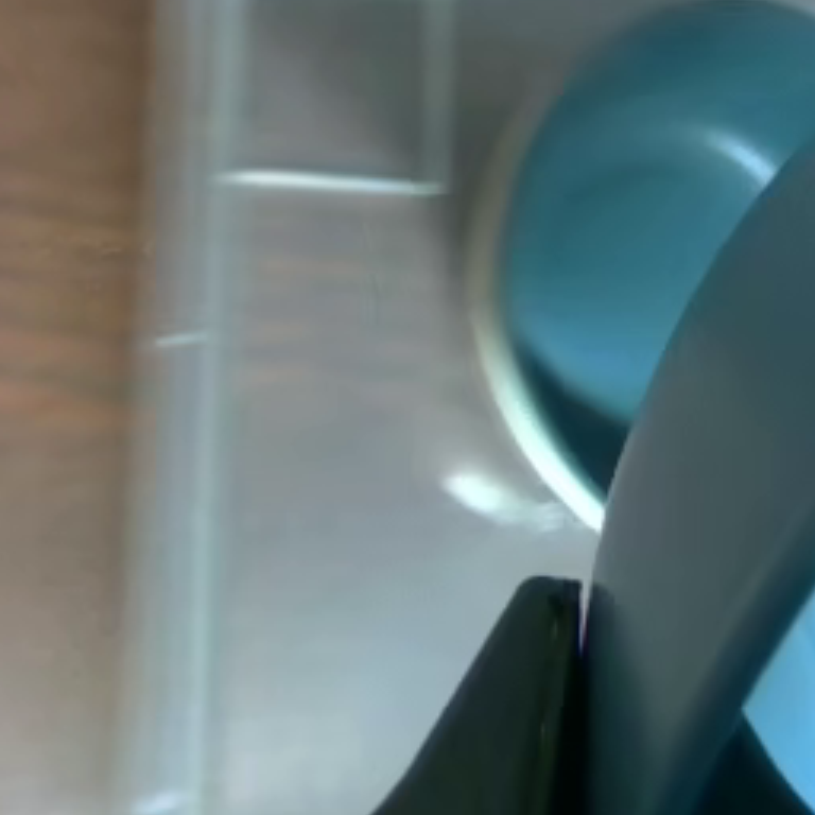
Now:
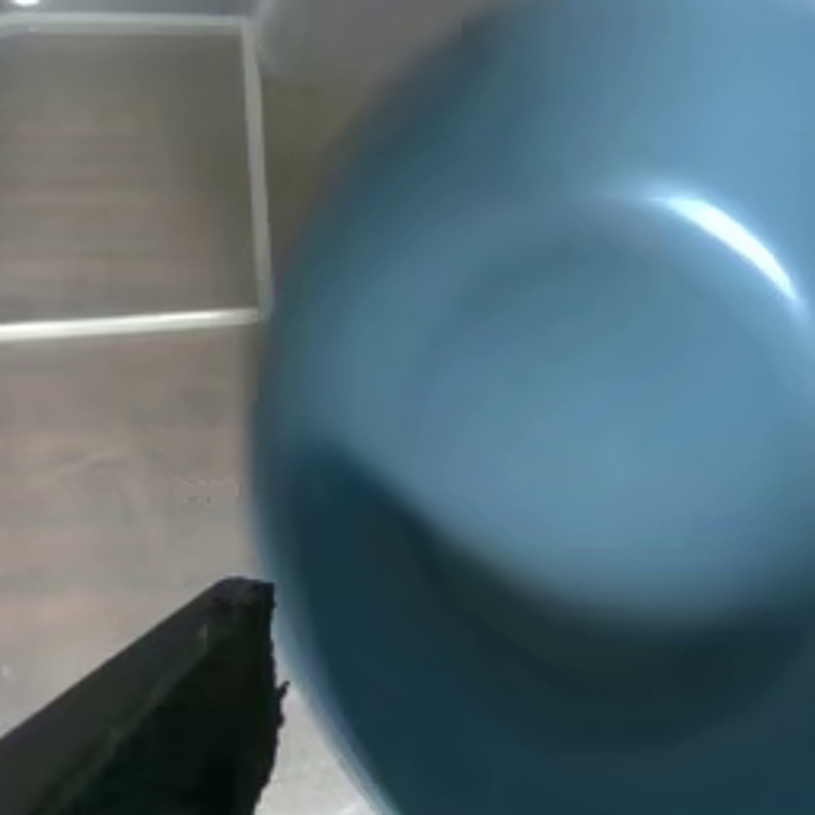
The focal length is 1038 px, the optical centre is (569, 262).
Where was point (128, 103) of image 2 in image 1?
[350, 33]
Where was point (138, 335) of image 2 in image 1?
[344, 196]
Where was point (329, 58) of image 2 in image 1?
[487, 20]
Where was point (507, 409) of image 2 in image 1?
[600, 272]
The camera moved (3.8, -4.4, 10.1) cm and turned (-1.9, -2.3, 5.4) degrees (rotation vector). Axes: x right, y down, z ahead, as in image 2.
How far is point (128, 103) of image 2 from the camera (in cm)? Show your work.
Same point in image 1: (350, 33)
Lens distortion: small
With the camera's turn undone = (350, 33) rotated by (1.9, 2.3, -5.4) degrees = (370, 18)
Disparity in x = 370 - 128 = 242 px
Pixels from centre = 370 - 569 = -199 px
Depth = (focal length * move right - pixels from centre * move ahead) / disparity = (1038 * 3.8 - (-199) * 10.1) / 242 = (3944.4 - (-2009.9)) / 242 = 5954.3 / 242 = 24.6 cm
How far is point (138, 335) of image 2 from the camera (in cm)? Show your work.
Same point in image 1: (344, 196)
Lens distortion: small
With the camera's turn undone = (344, 196) rotated by (1.9, 2.3, -5.4) degrees = (380, 181)
Disparity in x = 380 - 138 = 242 px
Pixels from centre = 380 - 569 = -189 px
Depth = (focal length * move right - pixels from centre * move ahead) / disparity = (1038 * 3.8 - (-189) * 10.1) / 242 = (3944.4 - (-1908.9)) / 242 = 5853.3 / 242 = 24.2 cm
